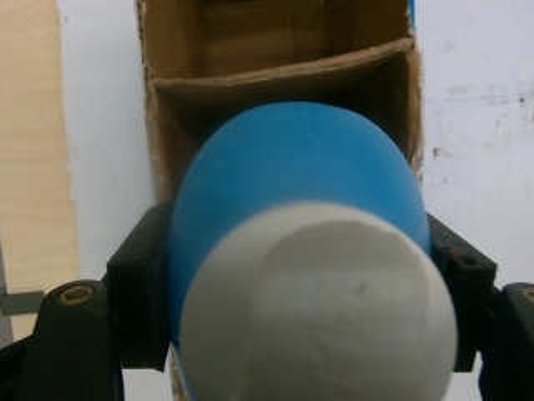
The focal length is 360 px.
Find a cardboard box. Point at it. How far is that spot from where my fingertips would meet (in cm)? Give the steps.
Where the fingertips would meet: pixel (278, 225), depth ≈ 11.4 cm
Cardboard box: pixel (241, 54), depth ≈ 28.8 cm
Forward = object depth - fingertip depth = 28.8 - 11.4 = 17.4 cm
Right of the fingertips ≈ -1.5 cm
Down from the fingertips ≈ -12.4 cm
Straight-line distance = √(forward² + right² + down²) = √(17.4² + (-1.5)² + (-12.4)²) = 21.4 cm
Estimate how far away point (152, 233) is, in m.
0.08
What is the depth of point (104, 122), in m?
0.31
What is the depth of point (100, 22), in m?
0.30
